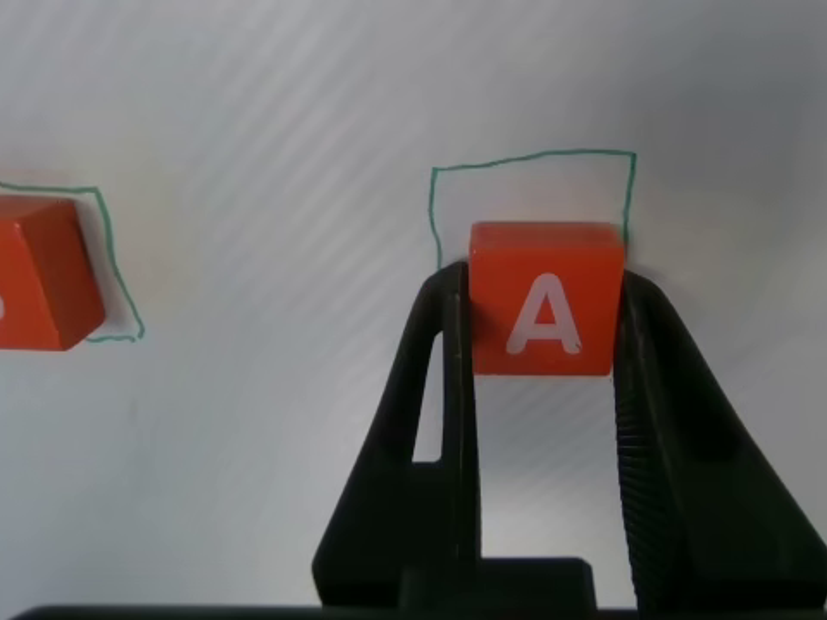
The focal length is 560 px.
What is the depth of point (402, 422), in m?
0.09
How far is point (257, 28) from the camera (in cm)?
10.2
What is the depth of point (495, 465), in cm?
14.9
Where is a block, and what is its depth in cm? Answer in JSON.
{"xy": [23, 286], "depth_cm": 10.9}
